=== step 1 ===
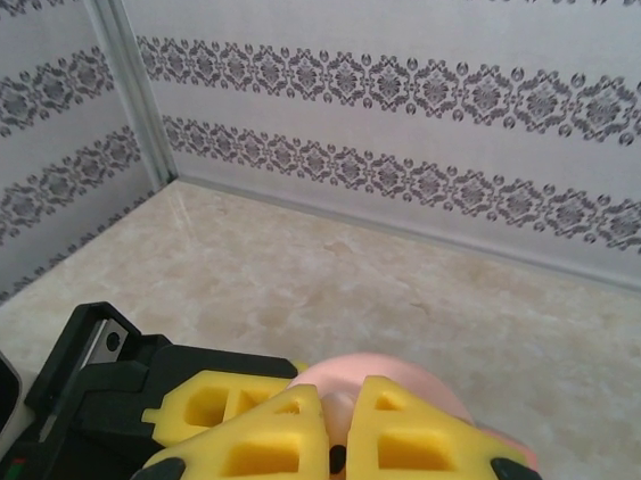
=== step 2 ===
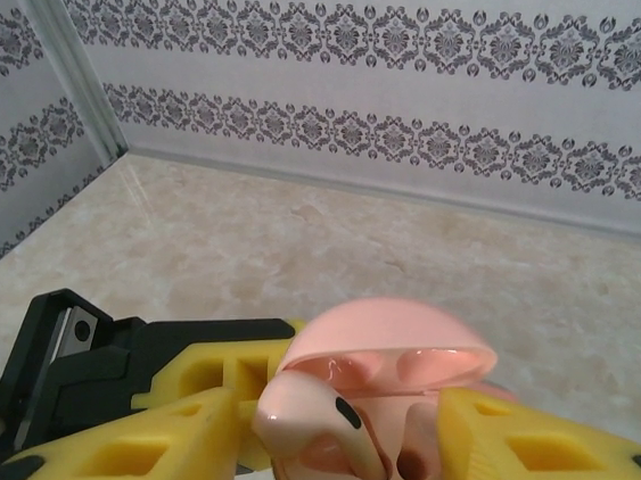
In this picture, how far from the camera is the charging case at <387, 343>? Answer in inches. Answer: Around 3.3 in.
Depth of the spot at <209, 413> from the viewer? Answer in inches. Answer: Around 3.1 in.
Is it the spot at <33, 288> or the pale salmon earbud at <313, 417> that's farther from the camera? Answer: The spot at <33, 288>.
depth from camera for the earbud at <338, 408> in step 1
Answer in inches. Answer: Around 3.5 in.
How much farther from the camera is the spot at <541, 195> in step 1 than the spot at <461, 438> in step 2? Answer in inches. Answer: 18.2 in.
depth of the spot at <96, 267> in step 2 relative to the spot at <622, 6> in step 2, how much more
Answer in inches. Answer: Around 7.1 in.
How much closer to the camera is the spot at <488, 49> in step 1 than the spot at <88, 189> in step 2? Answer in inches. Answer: 9.4 in.
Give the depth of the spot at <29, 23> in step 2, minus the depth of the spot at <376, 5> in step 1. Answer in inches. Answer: 5.7 in.
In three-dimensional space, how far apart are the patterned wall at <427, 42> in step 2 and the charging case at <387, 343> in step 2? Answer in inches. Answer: Around 19.2 in.
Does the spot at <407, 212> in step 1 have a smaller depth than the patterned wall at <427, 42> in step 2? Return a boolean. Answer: False
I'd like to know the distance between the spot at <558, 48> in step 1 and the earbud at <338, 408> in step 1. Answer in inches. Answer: Around 18.9 in.
